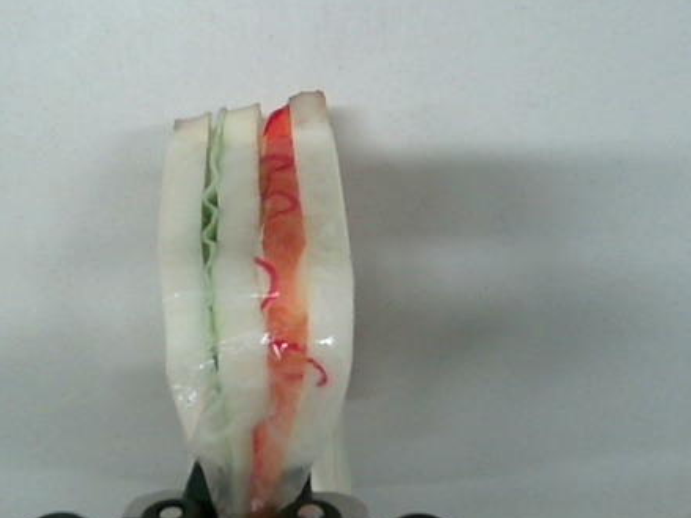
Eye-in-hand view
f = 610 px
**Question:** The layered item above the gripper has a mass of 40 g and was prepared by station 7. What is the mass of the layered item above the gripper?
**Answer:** The layered item has a mass of 40 g.

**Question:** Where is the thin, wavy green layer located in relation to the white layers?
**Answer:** The wavy green layer is between the left and middle white layers.

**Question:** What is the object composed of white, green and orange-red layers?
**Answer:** A sandwich

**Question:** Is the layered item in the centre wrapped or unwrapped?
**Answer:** It is wrapped in clear film.

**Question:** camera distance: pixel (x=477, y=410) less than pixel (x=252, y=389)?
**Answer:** no

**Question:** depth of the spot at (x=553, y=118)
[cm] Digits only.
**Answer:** 21.8

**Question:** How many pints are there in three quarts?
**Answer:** Six pints

